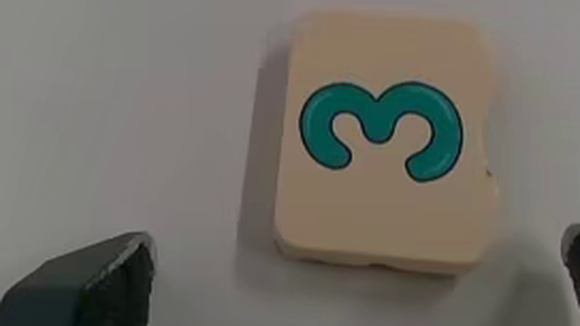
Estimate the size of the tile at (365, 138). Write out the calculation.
Real size ≈ 2.6 cm
Endpoints: (284, 130), (485, 150)
Size in the image = sqrt((485 - 284)^2 + (150 - 130)^2) = 202 px
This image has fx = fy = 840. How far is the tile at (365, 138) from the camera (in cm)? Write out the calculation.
Distance = focal length * real size / size in the image = 840 * 2.6 / 202 = 10.8 cm
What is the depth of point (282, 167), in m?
0.11
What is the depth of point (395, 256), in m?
0.10
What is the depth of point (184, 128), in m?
0.11
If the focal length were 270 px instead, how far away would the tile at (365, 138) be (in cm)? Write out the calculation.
Distance = focal length * real size / size in the image = 270 * 2.6 / 202 = 3.5 cm
